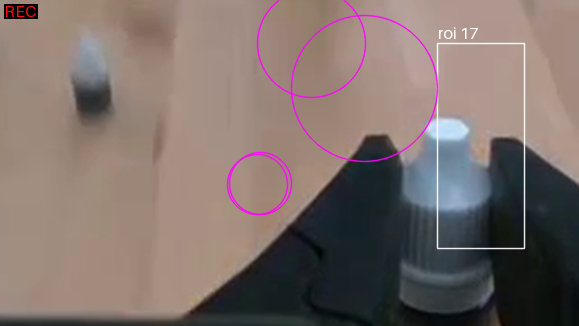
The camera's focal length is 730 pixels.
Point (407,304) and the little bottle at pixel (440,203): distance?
1.5 centimeters.

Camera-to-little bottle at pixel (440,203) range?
9.6 centimeters.

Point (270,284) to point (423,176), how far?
3.7 centimeters.

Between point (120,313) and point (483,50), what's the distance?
27.0 centimeters.

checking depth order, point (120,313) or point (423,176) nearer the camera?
Point (423,176).

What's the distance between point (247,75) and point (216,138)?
5.3 centimeters.

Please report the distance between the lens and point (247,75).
43.6 centimeters.

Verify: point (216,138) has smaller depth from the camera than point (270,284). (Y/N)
N.

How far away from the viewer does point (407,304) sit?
10.1 centimeters.

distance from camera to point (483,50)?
46.1 centimeters.

